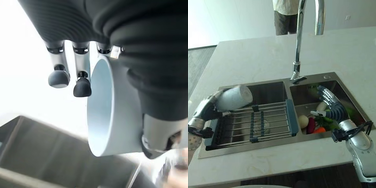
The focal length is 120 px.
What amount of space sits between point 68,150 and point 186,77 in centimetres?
30.8

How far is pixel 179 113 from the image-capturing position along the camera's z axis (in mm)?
58

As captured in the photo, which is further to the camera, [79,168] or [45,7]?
[79,168]

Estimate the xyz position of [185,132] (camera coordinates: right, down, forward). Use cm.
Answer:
(7.6, 3.2, 9.5)

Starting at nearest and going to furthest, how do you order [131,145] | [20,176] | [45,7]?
[45,7], [131,145], [20,176]

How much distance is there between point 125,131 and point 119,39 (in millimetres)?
65

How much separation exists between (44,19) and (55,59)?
0.05 m

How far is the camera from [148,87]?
56 millimetres

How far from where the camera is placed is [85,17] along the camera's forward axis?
7.8 centimetres

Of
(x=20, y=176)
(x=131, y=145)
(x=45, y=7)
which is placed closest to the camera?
(x=45, y=7)

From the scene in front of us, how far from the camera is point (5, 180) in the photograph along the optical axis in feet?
0.56

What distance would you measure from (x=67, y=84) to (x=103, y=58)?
0.05 m

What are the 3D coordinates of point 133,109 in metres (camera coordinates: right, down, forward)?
(0.029, 0.011, 0.090)

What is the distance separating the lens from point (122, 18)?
49 mm

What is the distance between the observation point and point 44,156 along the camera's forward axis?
0.28 meters

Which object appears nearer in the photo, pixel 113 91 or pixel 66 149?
pixel 113 91

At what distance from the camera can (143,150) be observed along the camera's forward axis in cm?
9.5

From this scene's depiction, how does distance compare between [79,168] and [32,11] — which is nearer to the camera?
[32,11]

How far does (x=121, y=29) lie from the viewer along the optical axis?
53 millimetres

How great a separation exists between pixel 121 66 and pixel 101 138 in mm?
84

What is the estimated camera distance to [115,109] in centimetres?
8.7

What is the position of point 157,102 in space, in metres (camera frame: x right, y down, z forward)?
(0.031, 0.004, 0.058)

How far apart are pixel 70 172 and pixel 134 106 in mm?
285
